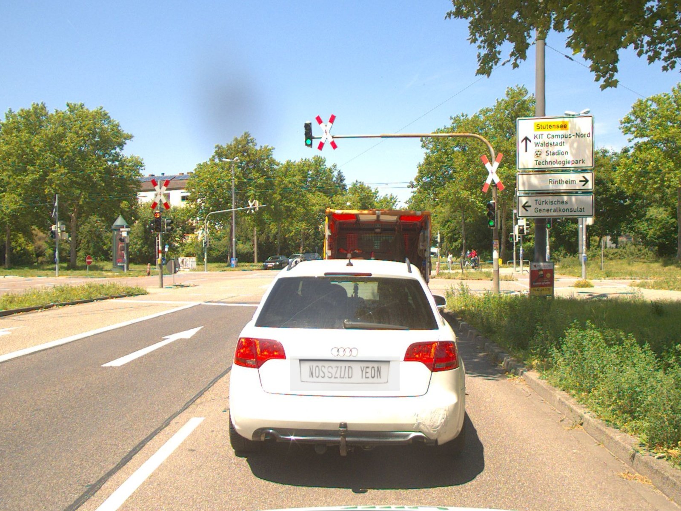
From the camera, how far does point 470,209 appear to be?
69.6 metres

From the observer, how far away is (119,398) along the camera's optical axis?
721 centimetres

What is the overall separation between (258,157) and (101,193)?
55.1 feet

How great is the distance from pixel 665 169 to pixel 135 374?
158 feet

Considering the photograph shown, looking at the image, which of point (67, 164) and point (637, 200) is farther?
point (67, 164)

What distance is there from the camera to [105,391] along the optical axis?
764 centimetres

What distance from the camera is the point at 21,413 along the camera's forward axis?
21.4ft

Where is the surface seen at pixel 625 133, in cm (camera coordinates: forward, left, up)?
(5234, -2190, 899)

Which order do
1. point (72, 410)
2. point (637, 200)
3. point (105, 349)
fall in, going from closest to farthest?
point (72, 410)
point (105, 349)
point (637, 200)

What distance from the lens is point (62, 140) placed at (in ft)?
227

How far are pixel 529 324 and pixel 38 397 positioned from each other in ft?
22.6

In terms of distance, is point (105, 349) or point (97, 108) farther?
point (97, 108)

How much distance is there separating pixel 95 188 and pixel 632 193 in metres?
50.4

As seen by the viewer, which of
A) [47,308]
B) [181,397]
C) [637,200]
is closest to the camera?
[181,397]

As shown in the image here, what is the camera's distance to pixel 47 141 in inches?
2582

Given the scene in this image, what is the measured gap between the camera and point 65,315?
55.7ft

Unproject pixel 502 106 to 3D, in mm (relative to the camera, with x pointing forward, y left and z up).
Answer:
(60218, -14286, 12496)

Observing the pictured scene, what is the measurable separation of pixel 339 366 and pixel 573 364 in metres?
3.90

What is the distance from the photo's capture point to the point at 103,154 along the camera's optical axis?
6908 cm

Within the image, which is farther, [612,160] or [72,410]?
[612,160]

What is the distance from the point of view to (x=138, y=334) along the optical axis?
42.0ft

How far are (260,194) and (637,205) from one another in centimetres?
3862

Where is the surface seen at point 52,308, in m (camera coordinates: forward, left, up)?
(18.75, 7.76, -1.36)
